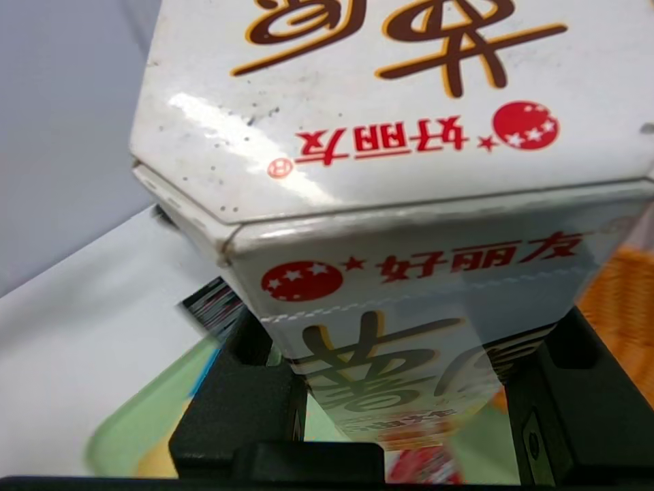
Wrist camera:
The spot at (126, 200) vs the spot at (627, 309): how much deeper into the scene is the first, in millimeters?
499 millimetres
what's the real distance the spot at (127, 403) to the spot at (57, 230)
(in millimeters)
446 millimetres
How far back from the lens is the spot at (5, 277), in millimeters?
771 millimetres
What is the distance between the camera and the spot at (57, 230), in millimeters?
806 millimetres
what is distance of the spot at (127, 403) to the camera
(in millimeters)
495 millimetres
What's the as-the-crow-flies distance from the spot at (112, 290) to the spot at (627, 309), in millimeters?
689 millimetres
Compute the norm of the vector from the spot at (5, 277) to the spot at (126, 200). (in millimeters)
232 millimetres
